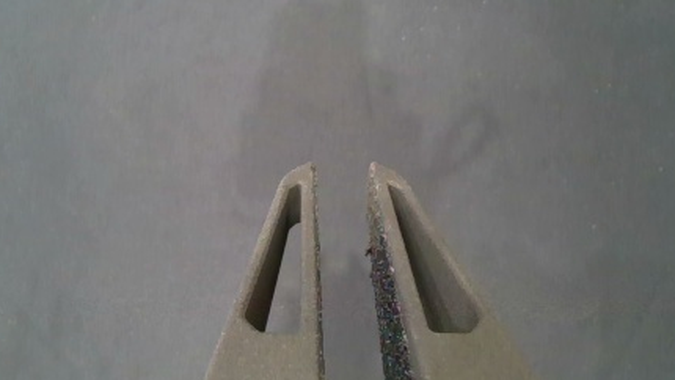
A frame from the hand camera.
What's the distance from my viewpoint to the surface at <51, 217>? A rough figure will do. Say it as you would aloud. Thirty-one centimetres.
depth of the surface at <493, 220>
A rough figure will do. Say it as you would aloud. Thirty-one centimetres.
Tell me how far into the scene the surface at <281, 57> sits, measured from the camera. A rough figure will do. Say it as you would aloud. Thirty-two centimetres.
